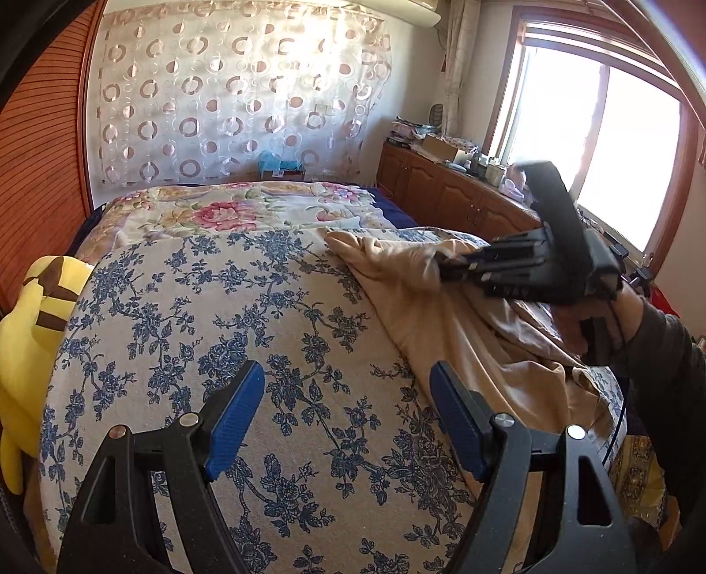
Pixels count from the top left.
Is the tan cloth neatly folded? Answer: No, the tan cloth is loose and rumpled.
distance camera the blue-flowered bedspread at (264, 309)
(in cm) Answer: 24.8 centimetres
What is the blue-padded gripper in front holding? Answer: It isn't holding anything between its blue pads.
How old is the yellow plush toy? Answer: I can't tell the toy's age from the photo.
